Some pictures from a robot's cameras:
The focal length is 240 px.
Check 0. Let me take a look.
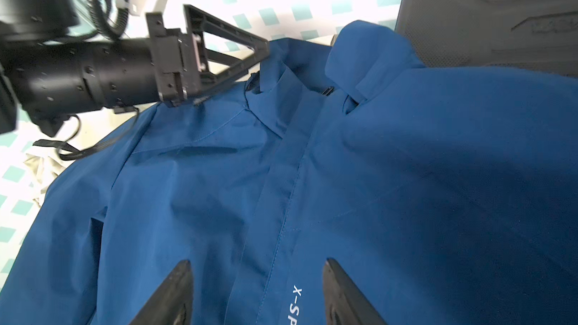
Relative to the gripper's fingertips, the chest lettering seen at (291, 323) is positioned 0.025 m to the right, 0.107 m down and 0.042 m forward.
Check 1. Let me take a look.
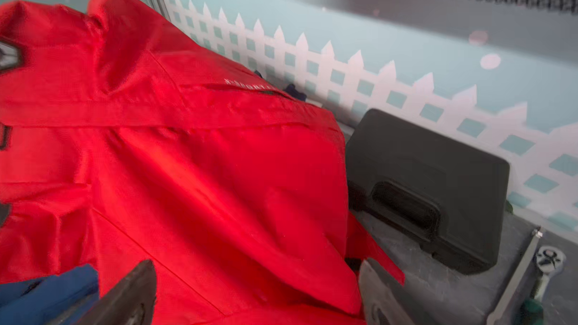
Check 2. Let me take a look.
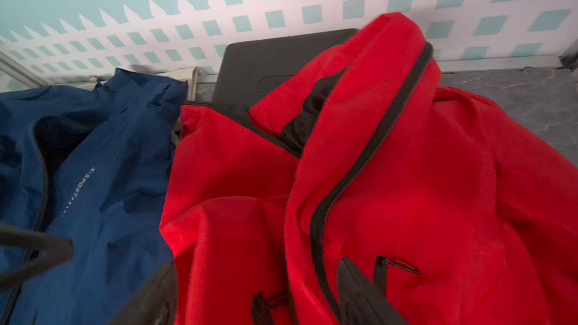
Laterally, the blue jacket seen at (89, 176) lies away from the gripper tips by 0.294 m to the left.
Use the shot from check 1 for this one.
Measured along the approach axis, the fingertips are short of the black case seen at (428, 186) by 0.245 m.
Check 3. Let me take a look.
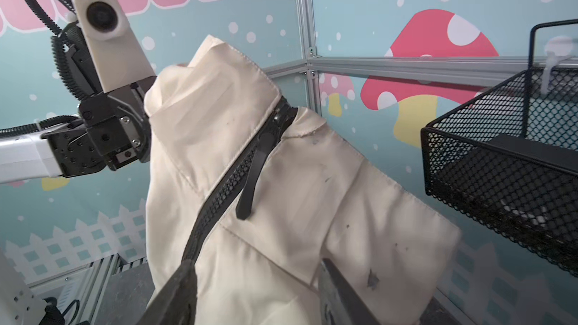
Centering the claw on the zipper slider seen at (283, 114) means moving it 0.014 m to the right and 0.036 m up.
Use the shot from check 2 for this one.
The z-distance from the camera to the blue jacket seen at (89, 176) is 0.411 m.
